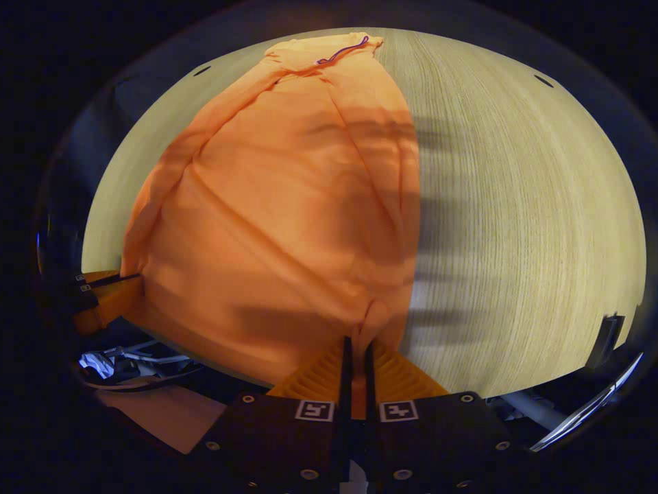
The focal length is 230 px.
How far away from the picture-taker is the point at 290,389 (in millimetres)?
77

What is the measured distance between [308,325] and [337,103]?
0.205m

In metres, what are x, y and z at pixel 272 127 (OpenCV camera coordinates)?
(-0.054, -0.120, 0.165)

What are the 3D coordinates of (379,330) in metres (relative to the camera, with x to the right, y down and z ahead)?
(0.030, 0.058, 0.125)

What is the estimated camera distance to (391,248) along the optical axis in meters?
0.132

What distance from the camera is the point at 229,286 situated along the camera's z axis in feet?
0.499

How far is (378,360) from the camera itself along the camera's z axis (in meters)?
0.102

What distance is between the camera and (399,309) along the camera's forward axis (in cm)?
12.9

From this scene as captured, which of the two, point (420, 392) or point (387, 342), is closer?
point (420, 392)

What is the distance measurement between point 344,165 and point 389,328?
0.424 ft

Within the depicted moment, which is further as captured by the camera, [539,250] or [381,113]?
[381,113]

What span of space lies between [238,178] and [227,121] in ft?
0.299

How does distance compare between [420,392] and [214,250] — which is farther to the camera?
[214,250]

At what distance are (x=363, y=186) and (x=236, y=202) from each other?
0.097 m

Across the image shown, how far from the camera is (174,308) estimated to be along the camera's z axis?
0.158 m

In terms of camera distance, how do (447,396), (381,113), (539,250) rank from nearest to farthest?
(447,396)
(539,250)
(381,113)

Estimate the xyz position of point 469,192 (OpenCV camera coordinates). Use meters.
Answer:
(0.100, -0.046, 0.132)

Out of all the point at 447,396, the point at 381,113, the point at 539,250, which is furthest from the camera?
the point at 381,113

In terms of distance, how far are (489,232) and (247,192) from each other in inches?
7.16

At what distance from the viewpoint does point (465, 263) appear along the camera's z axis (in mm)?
126

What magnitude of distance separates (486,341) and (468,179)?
13.7cm

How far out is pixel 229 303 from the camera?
0.150 m

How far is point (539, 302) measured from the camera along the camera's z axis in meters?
0.105
